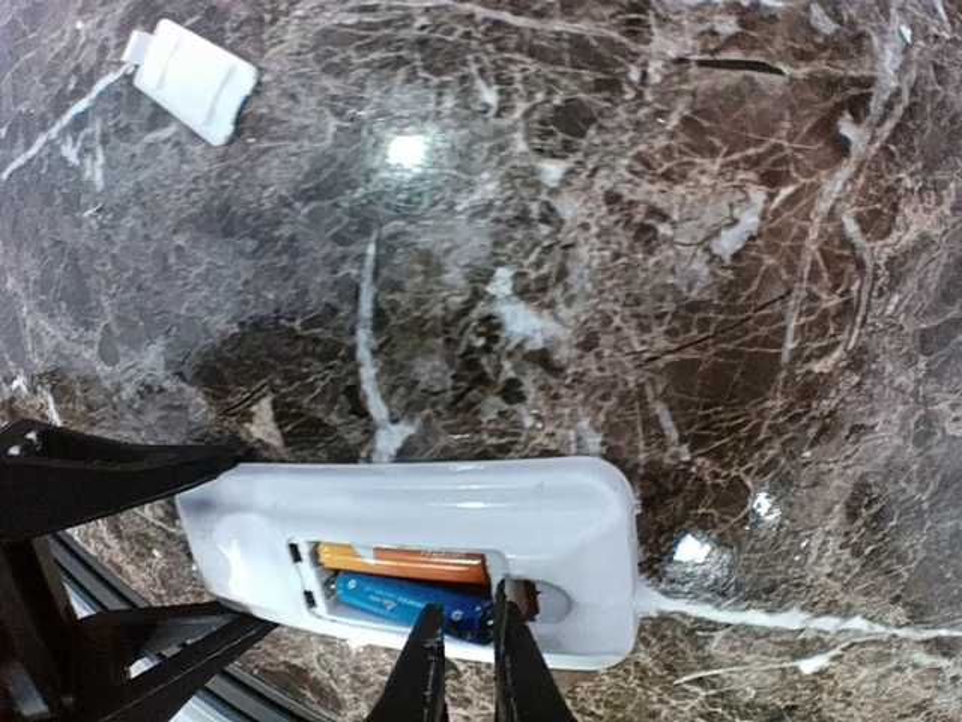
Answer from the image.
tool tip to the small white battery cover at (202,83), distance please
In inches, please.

6.0 inches

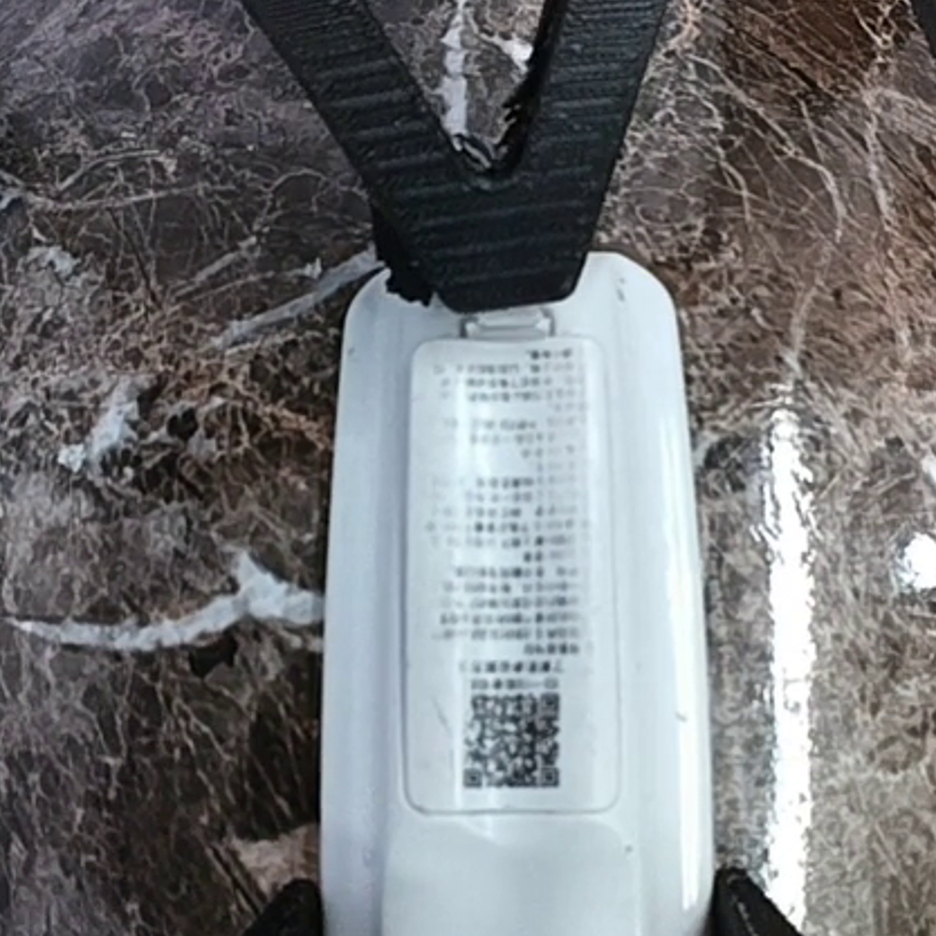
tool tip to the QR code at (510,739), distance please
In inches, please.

1.2 inches

